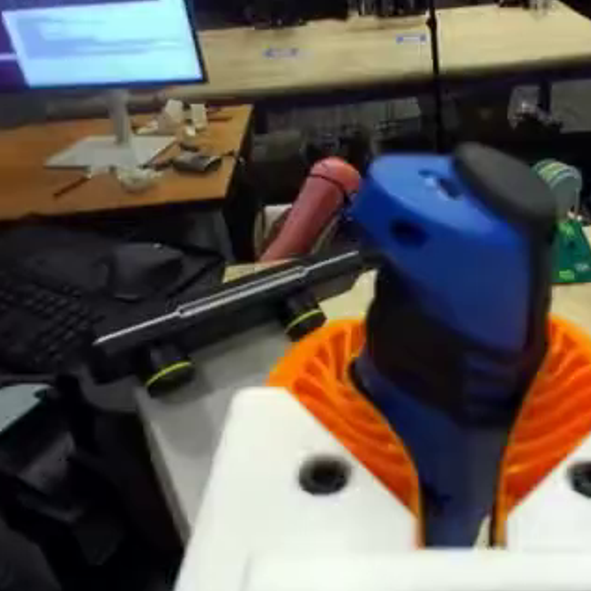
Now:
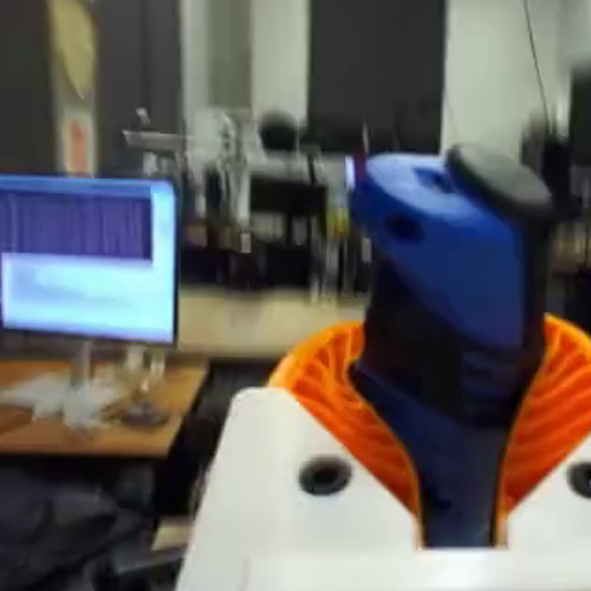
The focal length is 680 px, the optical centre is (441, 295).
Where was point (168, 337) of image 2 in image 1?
[197, 76]
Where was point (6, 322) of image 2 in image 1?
[31, 82]
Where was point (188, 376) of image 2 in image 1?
[233, 113]
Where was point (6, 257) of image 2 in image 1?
[7, 15]
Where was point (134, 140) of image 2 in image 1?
out of view
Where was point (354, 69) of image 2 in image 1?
out of view
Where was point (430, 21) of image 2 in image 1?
out of view
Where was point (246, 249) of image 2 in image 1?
out of view
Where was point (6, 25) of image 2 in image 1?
out of view
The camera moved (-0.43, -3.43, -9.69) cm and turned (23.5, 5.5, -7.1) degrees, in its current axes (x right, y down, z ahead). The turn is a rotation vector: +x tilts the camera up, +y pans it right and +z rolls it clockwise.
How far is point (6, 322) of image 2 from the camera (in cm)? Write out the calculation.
In image 1: (31, 82)
Lens distortion: small
Without the rotation = (31, 82) rotated by (-23.5, -5.5, 7.1) degrees = (-24, 310)
Parallax in x = -24 − 6 = -30 px
Pixels from centre = -24 − 441 = -465 px
Depth = (focal length × move right − pixels from centre × move ahead) ÷ parallax = (680 × (-0.43) − (-465) × (-9.69)) ÷ (-30) = (-292.4 − 4505.85) ÷ (-30) = -4798.25 ÷ (-30) = 159.9 cm
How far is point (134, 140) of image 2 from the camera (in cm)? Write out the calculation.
In image 1: out of view, so can't triangulate
Depth by eye ≈ 319.1 cm
